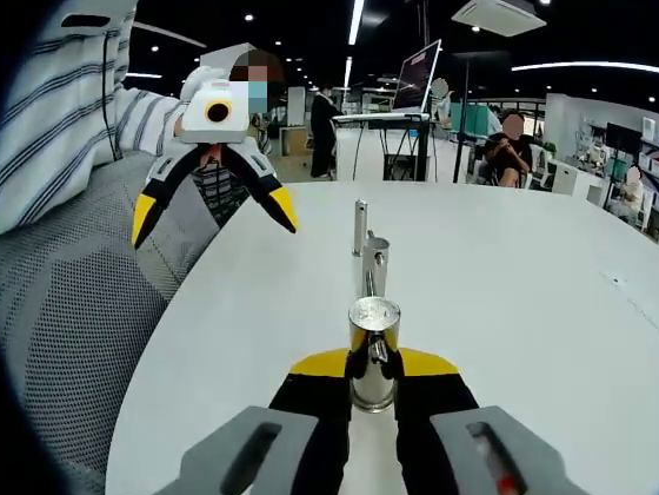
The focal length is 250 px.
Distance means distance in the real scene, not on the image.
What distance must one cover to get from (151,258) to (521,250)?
19.48 inches

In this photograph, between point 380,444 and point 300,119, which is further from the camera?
point 300,119

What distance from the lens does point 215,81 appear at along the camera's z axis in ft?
0.669

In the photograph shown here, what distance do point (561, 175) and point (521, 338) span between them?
11.157 ft

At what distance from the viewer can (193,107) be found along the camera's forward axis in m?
0.194

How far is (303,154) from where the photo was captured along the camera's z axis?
16.273ft

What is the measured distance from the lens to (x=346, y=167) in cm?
206.6

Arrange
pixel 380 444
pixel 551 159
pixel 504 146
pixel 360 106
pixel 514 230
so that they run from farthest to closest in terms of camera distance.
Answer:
pixel 360 106 → pixel 551 159 → pixel 504 146 → pixel 514 230 → pixel 380 444

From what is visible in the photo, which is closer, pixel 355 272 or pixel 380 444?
pixel 380 444

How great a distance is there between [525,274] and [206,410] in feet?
1.131

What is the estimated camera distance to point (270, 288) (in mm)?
241

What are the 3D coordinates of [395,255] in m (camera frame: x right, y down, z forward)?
(0.078, 0.009, 0.288)

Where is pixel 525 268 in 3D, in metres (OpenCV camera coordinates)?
(0.244, 0.028, 0.243)

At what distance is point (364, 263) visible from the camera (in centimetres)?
18.8

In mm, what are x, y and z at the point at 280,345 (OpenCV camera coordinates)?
(-38, 74, 176)

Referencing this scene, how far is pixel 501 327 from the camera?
0.561 ft

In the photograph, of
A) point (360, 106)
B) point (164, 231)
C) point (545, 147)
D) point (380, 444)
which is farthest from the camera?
point (360, 106)

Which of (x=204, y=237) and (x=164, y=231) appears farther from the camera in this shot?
(x=204, y=237)

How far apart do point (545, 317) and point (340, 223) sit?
0.300m

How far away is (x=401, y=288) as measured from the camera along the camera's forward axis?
0.232 m

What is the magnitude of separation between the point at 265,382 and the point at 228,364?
3.3 cm

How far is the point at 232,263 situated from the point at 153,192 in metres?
0.127

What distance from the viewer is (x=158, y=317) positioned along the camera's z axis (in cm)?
22.6
